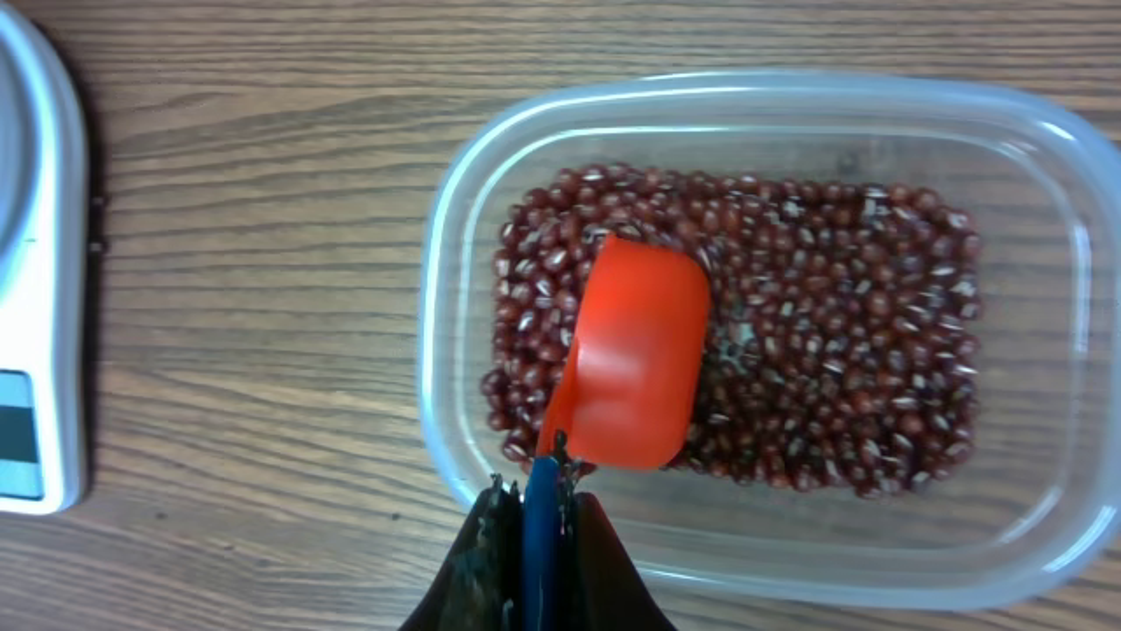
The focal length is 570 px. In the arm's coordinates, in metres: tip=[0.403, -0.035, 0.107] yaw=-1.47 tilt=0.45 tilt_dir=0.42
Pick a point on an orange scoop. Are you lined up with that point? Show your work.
Orange scoop: at (620, 405)
Where the gripper would land: (585, 451)
Error right in the picture ≈ 0.009 m
Error up in the picture ≈ 0.011 m
Picture right, in the arm's axes = (cos(yaw), sin(yaw)) = (cos(-1.47), sin(-1.47)) = (0.101, -0.995)
Picture up, in the arm's axes = (-sin(yaw), cos(yaw)) = (0.995, 0.101)
Move = error right × picture right + error up × picture up = 0.009 × (0.101, -0.995) + 0.011 × (0.995, 0.101) = (0.012, -0.008) m
Target = tip + move = (0.403, -0.035) + (0.012, -0.008) = (0.415, -0.043) m
Length of the move = √(0.012² + (-0.008)²) = 0.014 m
Lined up (within 0.02 m)? 0.014 < 0.02, so yes
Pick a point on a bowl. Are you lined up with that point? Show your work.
Bowl: at (964, 545)
Where the gripper would land: (585, 451)
Error right in the picture ≈ 0.119 m
Error up in the picture ≈ -0.042 m
Picture right, in the arm's axes = (cos(yaw), sin(yaw)) = (cos(-1.47), sin(-1.47)) = (0.101, -0.995)
Picture up, in the arm's axes = (-sin(yaw), cos(yaw)) = (0.995, 0.101)
Move = error right × picture right + error up × picture up = 0.119 × (0.101, -0.995) + (-0.042) × (0.995, 0.101) = (-0.030, -0.123) m
Target = tip + move = (0.403, -0.035) + (-0.030, -0.123) = (0.373, -0.158) m
Length of the move = √((-0.030)² + (-0.123)²) = 0.127 m
Lined up (within 0.02 m)? 0.127 ≥ 0.02, so no
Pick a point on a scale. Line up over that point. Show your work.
Scale: at (44, 195)
Where the gripper would land: (585, 451)
Error right in the picture ≈ -0.220 m
Error up in the picture ≈ 0.080 m
Picture right, in the arm's axes = (cos(yaw), sin(yaw)) = (cos(-1.47), sin(-1.47)) = (0.101, -0.995)
Picture up, in the arm's axes = (-sin(yaw), cos(yaw)) = (0.995, 0.101)
Move = error right × picture right + error up × picture up = -0.220 × (0.101, -0.995) + 0.080 × (0.995, 0.101) = (0.057, 0.227) m
Target = tip + move = (0.403, -0.035) + (0.057, 0.227) = (0.460, 0.192) m
Length of the move = √(0.057² + 0.227²) = 0.234 m
Already lined up (within 0.02 m)? 0.234 ≥ 0.02, so no
